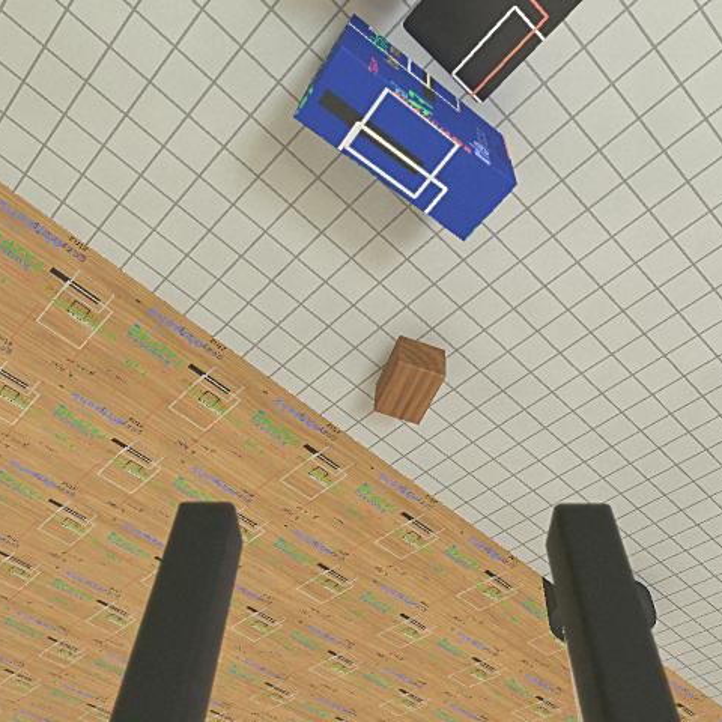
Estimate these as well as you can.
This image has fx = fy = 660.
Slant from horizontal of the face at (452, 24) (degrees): 0
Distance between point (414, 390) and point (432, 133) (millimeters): 174
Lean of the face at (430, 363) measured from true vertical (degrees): 1
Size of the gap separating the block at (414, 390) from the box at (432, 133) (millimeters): 102
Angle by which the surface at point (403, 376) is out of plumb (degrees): 90
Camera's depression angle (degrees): 52
